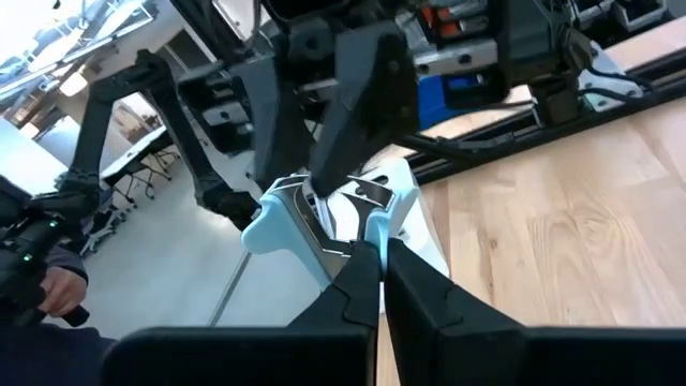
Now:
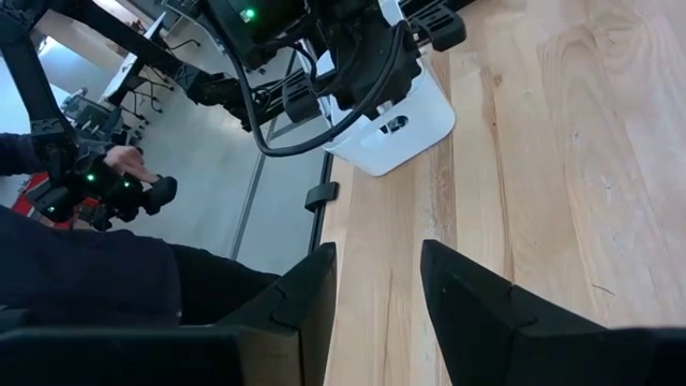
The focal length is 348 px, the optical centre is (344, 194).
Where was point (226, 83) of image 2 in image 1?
[238, 198]
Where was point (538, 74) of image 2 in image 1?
[530, 245]
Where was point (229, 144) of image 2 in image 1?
[215, 239]
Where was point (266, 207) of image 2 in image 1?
[239, 313]
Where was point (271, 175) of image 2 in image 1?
[252, 279]
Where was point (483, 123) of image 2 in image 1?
[481, 283]
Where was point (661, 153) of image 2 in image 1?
hidden
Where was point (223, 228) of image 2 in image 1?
hidden
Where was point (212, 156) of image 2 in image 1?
[194, 249]
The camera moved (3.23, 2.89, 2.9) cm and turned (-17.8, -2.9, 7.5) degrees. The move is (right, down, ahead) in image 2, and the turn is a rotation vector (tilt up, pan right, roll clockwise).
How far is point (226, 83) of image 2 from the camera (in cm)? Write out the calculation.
Match in image 1: (238, 198)
Lens distortion: small
With the camera's turn undone = (238, 198) rotated by (17.8, 2.9, -7.5) degrees = (247, 101)
Parallax in x = 247 - 226 = 21 px
Pixels from centre = 247 - 344 = -97 px
Depth = (focal length × move right - pixels from centre × move ahead) / parallax = (348 × 3.23 - (-97) × 2.9) / 21 = (1124.04 - (-281.3)) / 21 = 1405.34 / 21 = 66.9 cm
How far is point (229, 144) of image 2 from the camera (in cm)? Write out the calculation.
Match in image 1: (215, 239)
Lens distortion: small
With the camera's turn undone = (215, 239) rotated by (17.8, 2.9, -7.5) degrees = (234, 146)
Parallax in x = 234 - 229 = 5 px, too small to triangulate
Depth by eye ≈ 311.1 cm
